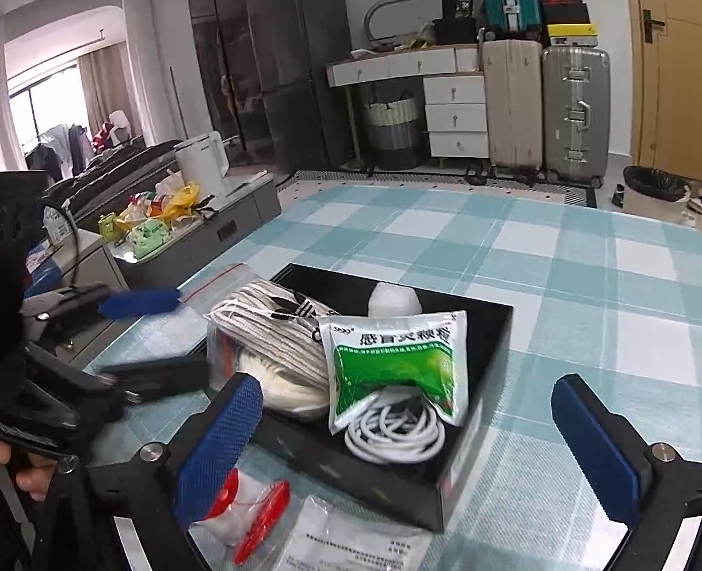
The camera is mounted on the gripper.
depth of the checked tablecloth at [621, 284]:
0.277 metres
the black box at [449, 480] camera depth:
0.129 metres
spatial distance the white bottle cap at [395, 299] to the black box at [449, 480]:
0.107 metres
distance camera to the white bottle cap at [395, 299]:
0.205 metres
